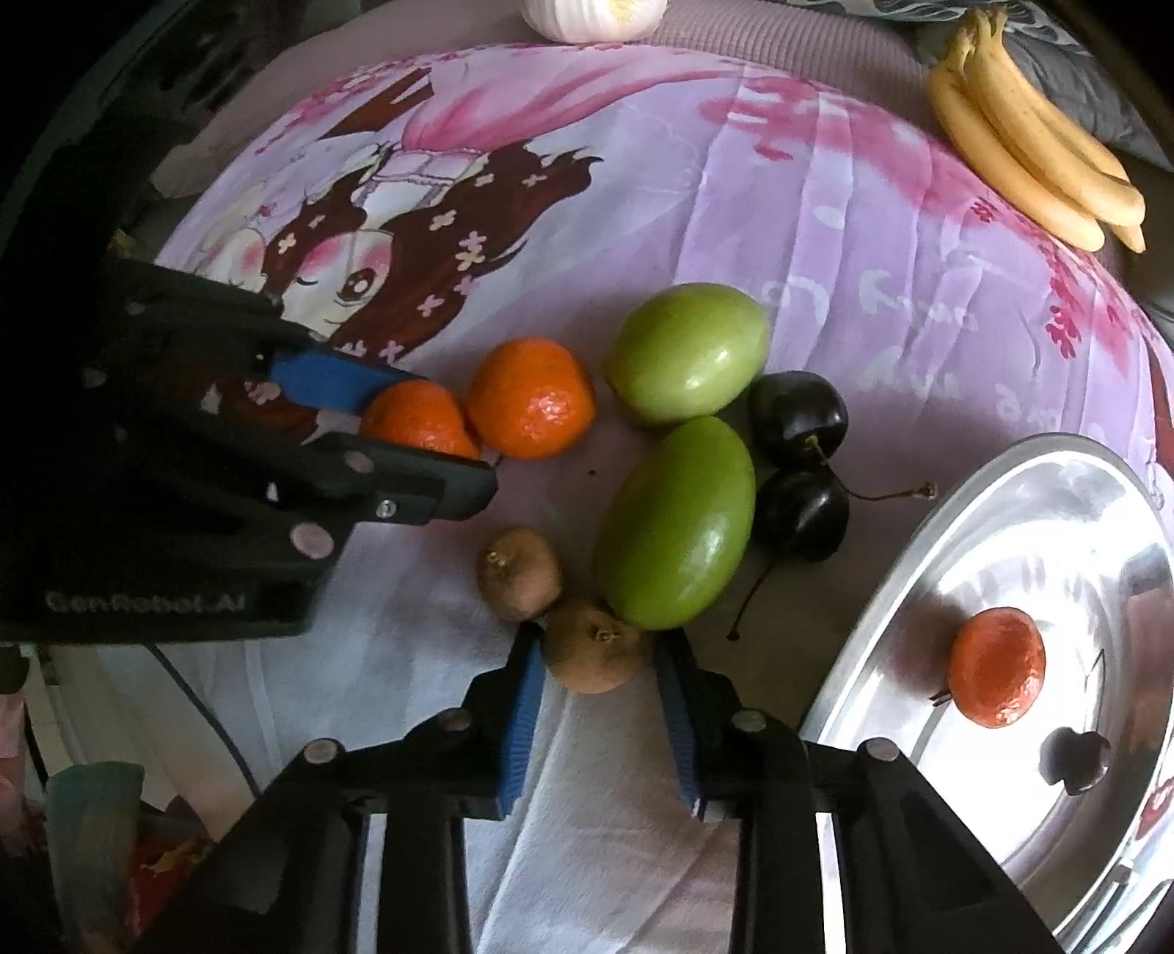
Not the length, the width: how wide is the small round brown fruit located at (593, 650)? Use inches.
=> 1.0 inches, roughly.
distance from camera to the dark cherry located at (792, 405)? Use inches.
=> 4.4 inches, roughly.
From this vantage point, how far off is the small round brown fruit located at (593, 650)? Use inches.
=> Roughly 4.2 inches from the viewpoint.
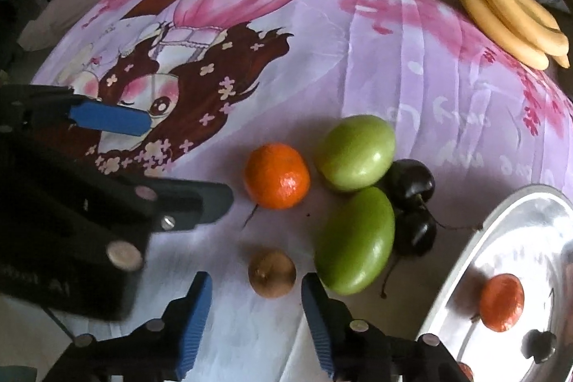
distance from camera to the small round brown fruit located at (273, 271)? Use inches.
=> 4.8 inches, roughly.
